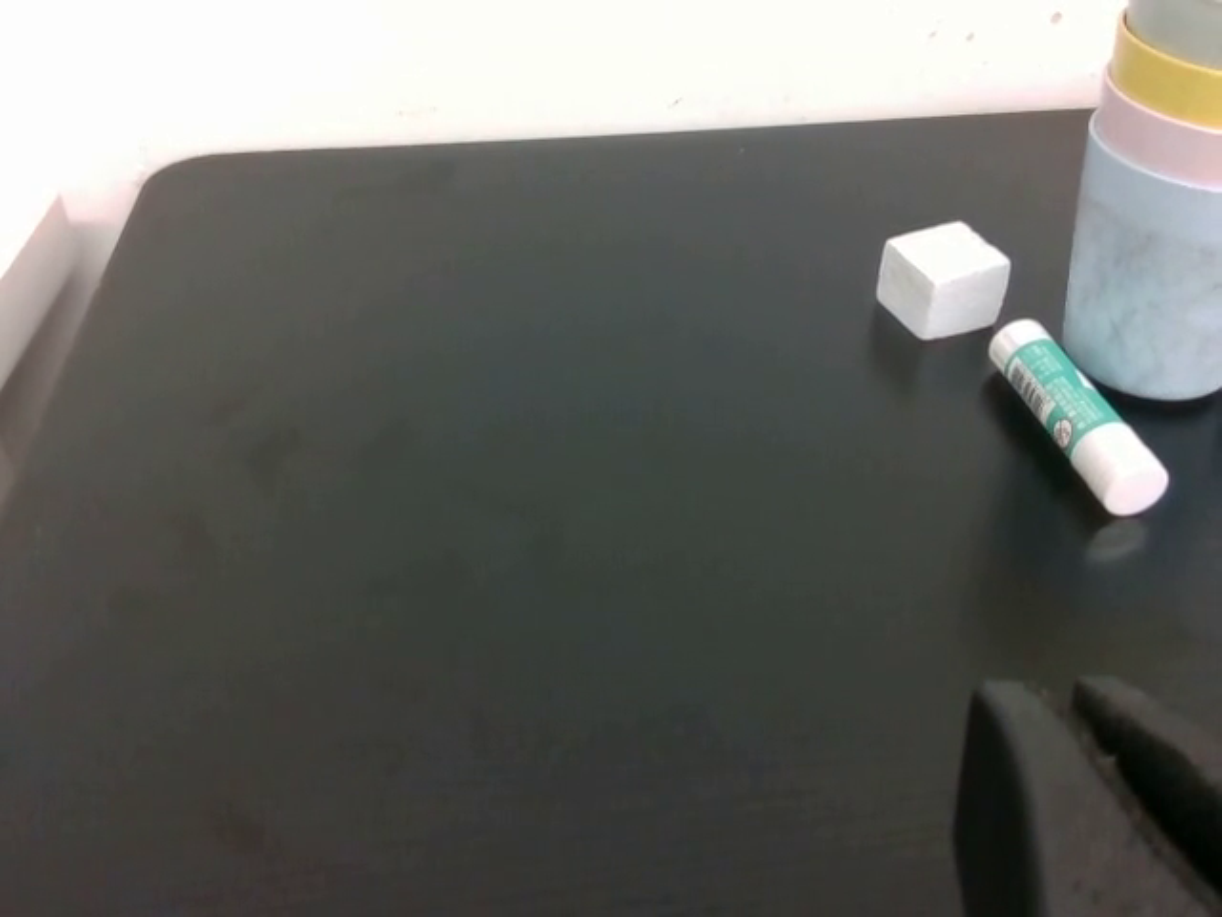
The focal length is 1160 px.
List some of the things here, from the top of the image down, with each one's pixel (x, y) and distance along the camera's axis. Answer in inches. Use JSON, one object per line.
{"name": "white cube", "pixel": [940, 281], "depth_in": 17.1}
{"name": "stacked pastel cup", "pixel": [1144, 298], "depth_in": 15.5}
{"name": "green white glue stick", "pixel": [1108, 455], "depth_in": 14.5}

